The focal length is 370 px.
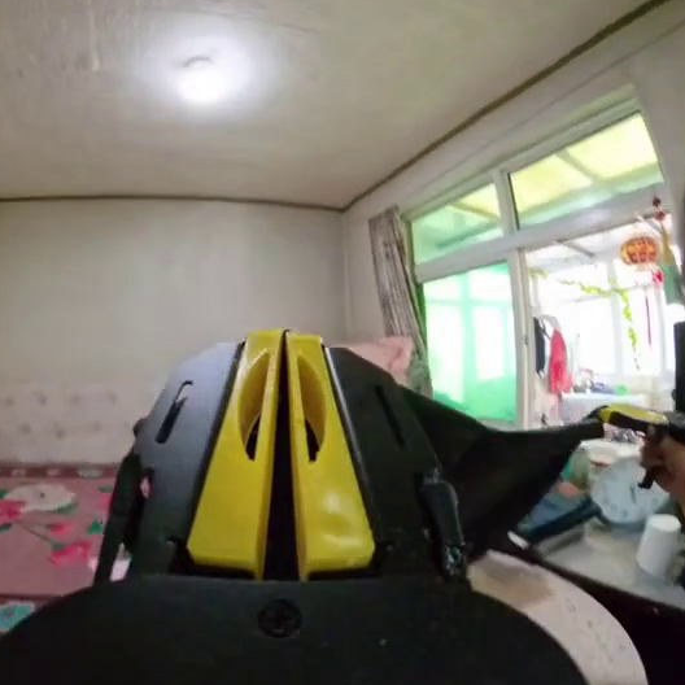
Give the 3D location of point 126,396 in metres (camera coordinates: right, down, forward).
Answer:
(-1.811, 0.468, 2.715)

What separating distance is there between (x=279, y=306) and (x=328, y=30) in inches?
94.29

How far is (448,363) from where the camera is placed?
9.830 ft

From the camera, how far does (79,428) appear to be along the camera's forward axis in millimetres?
2482

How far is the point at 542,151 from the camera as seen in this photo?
2.18 meters

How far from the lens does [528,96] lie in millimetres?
2106

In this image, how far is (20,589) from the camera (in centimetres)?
82.1

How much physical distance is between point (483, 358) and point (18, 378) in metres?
3.79

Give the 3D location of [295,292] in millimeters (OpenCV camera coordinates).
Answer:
(-456, -491, 3530)

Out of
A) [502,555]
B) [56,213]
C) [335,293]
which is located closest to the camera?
[502,555]

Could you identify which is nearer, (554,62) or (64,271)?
(554,62)

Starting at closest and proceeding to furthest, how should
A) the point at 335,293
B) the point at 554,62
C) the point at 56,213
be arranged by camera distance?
1. the point at 554,62
2. the point at 56,213
3. the point at 335,293

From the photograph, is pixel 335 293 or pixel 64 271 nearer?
pixel 64 271

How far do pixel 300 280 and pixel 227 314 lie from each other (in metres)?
0.81

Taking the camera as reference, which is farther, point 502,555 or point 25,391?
point 25,391

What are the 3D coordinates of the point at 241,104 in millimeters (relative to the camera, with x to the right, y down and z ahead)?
(-597, -1537, 1994)

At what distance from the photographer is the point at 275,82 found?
73.45 inches

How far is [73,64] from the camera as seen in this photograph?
4.082 ft

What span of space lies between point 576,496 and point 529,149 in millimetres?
2220

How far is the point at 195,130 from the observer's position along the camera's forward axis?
83.93 inches

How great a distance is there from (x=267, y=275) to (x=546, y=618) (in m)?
3.24

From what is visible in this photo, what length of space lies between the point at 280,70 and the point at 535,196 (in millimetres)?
1893

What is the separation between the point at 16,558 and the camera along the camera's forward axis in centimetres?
99.6
